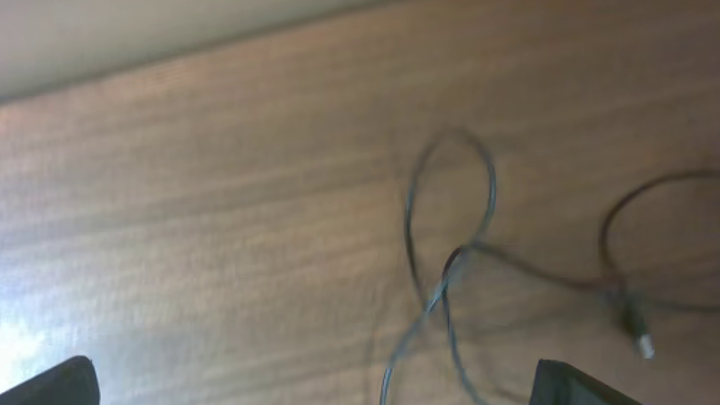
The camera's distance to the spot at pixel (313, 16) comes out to 0.356 metres.
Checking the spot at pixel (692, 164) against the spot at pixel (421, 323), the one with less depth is the spot at pixel (421, 323).
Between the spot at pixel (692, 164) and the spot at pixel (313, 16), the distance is 0.304 metres.
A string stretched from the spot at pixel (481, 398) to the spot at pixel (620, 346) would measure 0.103 metres.
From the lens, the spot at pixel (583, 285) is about 0.329 metres away.
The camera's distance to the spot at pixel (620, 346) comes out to 0.322 metres.
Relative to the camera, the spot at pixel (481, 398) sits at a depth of 0.304 metres.
